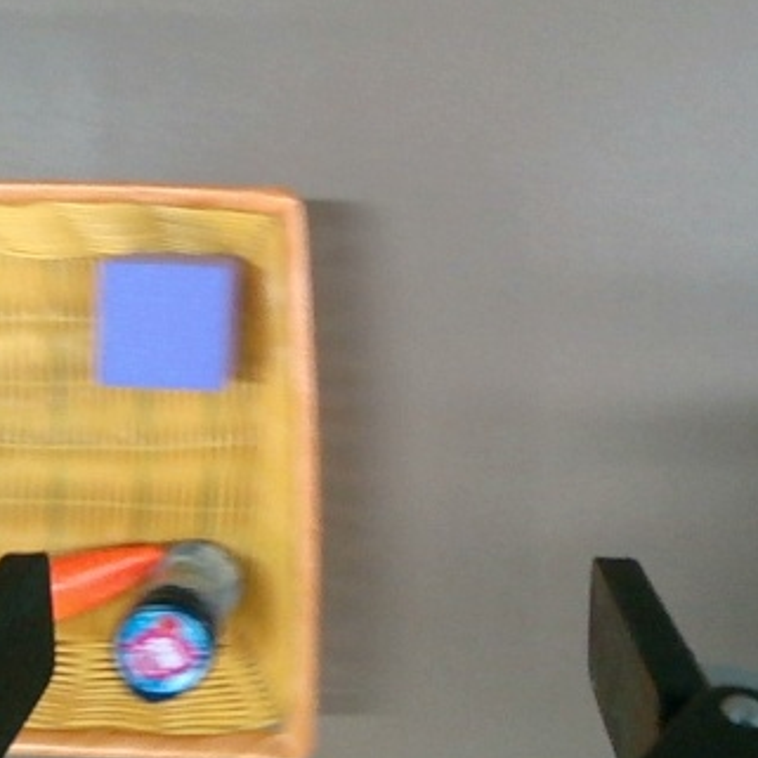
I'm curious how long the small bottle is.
It comes to about 8.6 cm.
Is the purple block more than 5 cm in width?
Yes
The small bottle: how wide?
Best guess: 4.0 cm.
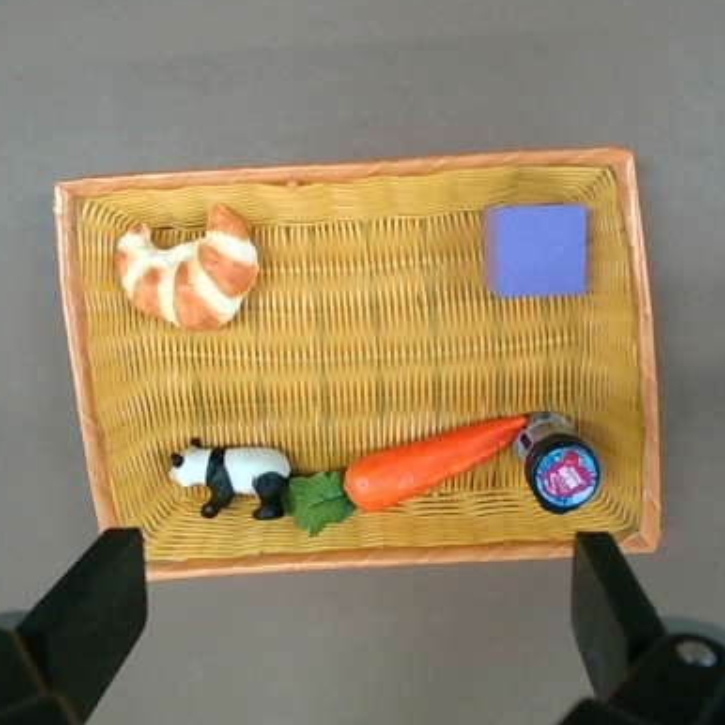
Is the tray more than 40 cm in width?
No
